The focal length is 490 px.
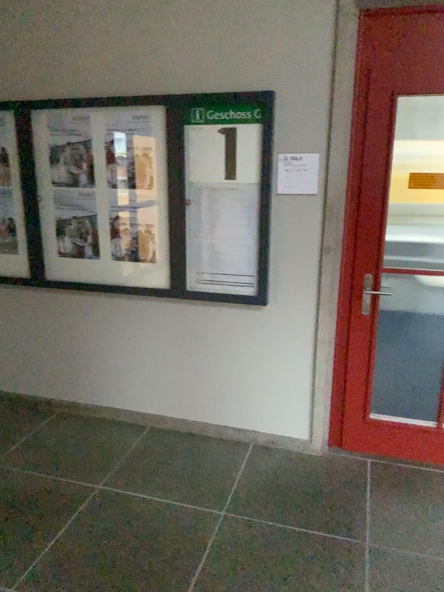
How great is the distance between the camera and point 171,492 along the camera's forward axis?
8.28 ft

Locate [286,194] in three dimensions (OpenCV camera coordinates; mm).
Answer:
(351, -509, 2635)

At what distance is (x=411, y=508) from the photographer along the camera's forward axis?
2422 millimetres

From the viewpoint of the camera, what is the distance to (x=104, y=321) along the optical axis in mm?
3158

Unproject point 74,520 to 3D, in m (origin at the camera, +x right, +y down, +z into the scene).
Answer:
(-0.69, 1.09, 2.33)

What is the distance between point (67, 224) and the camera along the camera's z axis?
3062 mm

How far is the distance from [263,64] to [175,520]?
2286 millimetres

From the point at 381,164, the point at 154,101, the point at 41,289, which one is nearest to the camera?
the point at 381,164

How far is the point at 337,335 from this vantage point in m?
2.77

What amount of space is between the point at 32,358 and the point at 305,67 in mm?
2521

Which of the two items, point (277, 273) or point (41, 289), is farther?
point (41, 289)

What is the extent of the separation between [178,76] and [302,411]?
6.62ft

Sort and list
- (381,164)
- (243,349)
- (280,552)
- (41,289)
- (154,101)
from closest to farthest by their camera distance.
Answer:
(280,552), (381,164), (154,101), (243,349), (41,289)

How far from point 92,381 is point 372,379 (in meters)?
1.79

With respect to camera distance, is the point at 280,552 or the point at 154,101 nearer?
the point at 280,552

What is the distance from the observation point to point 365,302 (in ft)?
8.87

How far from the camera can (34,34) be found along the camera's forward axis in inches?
111

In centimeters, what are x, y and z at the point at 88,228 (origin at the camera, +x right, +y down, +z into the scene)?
(-82, -37, 302)

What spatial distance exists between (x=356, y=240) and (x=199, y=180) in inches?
36.4

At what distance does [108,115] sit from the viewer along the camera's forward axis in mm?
2807

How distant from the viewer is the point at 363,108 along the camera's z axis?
8.15 ft

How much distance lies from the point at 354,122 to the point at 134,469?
218 cm

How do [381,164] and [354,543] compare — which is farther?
[381,164]
